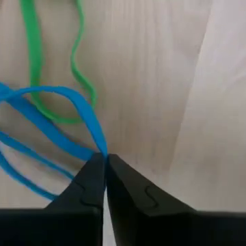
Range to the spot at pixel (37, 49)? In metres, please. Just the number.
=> 0.10
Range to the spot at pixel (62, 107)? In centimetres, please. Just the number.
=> 11
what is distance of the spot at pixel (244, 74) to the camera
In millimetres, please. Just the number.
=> 113
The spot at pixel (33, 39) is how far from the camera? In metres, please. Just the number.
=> 0.10
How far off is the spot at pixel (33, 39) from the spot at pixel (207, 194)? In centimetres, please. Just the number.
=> 12
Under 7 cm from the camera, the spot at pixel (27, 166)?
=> no
